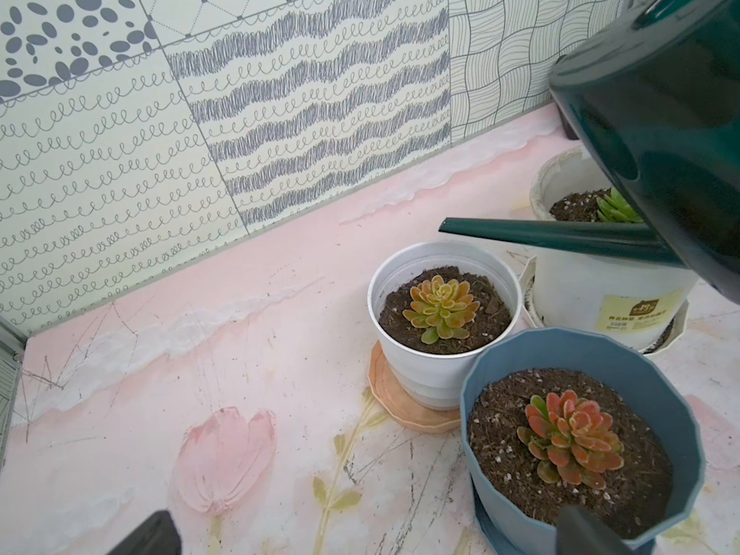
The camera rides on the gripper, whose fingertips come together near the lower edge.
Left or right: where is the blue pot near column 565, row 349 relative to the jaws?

right

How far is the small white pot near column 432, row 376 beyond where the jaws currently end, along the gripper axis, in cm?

20.1

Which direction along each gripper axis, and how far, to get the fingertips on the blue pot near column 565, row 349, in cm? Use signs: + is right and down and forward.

(+14.8, +7.3, +18.9)

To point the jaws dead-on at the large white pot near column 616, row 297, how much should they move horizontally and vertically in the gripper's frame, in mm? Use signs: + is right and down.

(+214, +59)

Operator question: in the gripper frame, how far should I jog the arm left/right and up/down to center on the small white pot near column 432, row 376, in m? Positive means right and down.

(+0.052, +0.105)

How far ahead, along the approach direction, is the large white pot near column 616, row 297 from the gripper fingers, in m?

0.246

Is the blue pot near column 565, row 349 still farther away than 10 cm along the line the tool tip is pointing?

Yes.

